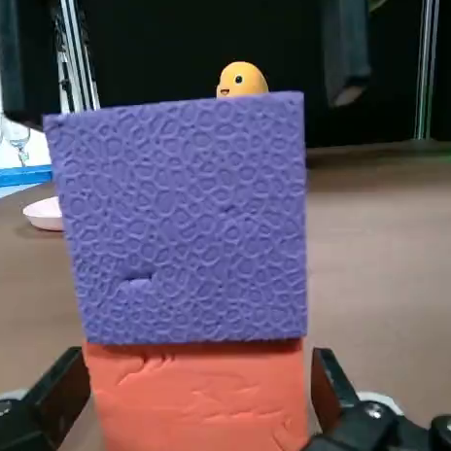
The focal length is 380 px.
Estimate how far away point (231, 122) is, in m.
0.086
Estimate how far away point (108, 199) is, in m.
0.093
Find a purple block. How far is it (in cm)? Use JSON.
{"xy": [184, 216], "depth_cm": 9.4}
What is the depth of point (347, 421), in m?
0.092
